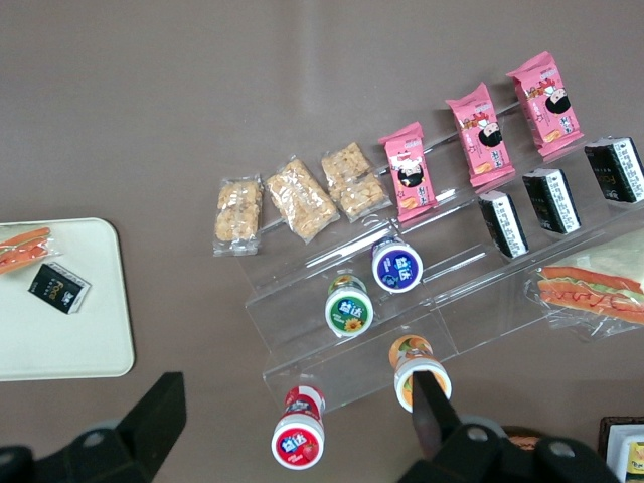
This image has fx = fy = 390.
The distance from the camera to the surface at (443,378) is 38 cm.
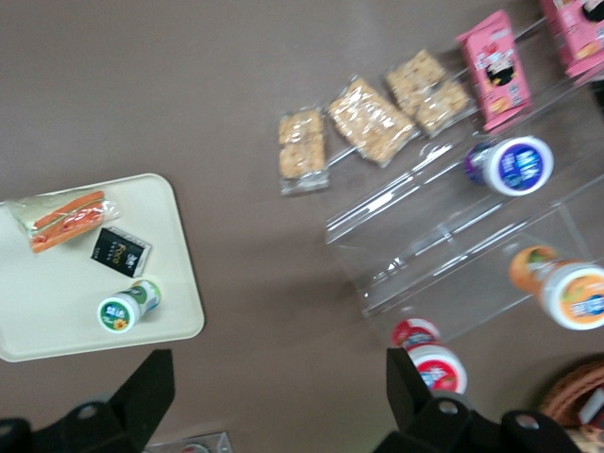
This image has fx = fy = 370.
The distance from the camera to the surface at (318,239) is 54 cm.
